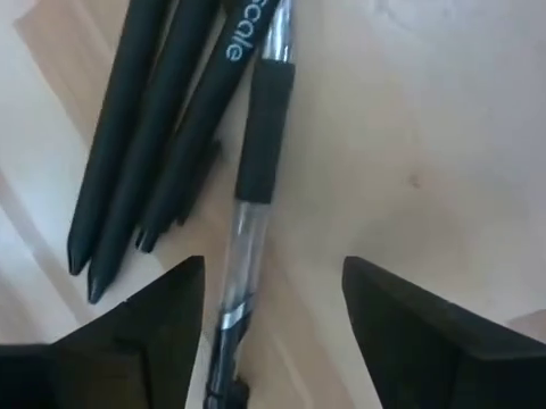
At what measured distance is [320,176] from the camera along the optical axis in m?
0.111

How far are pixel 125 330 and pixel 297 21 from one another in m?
0.088

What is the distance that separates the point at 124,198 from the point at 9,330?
3.38 inches

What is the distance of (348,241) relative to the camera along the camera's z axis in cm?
11.6

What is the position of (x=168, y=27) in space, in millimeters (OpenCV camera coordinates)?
(-30, -51, 104)

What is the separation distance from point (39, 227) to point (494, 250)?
0.489 feet

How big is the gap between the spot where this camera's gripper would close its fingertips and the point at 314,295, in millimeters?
21

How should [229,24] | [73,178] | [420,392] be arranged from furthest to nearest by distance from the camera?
[73,178] → [229,24] → [420,392]

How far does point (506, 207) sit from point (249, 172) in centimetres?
7.3

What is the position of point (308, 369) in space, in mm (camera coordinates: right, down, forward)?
(12, 58, 130)

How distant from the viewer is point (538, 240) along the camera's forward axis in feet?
0.362

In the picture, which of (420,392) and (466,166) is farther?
(466,166)

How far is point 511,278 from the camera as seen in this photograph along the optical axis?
11.4 cm

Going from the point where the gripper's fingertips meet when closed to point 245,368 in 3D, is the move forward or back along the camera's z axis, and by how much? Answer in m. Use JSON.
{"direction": "forward", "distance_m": 0.023}

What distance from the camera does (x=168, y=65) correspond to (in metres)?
0.102

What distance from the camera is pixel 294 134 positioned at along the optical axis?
0.109 metres

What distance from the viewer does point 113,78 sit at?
10.5cm

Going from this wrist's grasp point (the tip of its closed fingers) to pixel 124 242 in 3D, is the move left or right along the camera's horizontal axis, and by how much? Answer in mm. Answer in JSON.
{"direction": "left", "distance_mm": 50}

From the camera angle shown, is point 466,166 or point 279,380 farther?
point 279,380

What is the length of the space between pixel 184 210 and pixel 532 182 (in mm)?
99

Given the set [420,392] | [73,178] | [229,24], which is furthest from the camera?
[73,178]

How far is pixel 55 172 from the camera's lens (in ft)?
0.393

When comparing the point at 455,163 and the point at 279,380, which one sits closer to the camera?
the point at 455,163

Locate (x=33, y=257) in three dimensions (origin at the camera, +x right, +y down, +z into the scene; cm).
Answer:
(-8.9, 2.0, 13.0)

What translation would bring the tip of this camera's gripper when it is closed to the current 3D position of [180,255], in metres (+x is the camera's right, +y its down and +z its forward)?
(-0.032, -0.002, 0.013)

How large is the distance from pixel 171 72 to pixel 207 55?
0.46 inches

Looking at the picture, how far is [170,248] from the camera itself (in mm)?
123
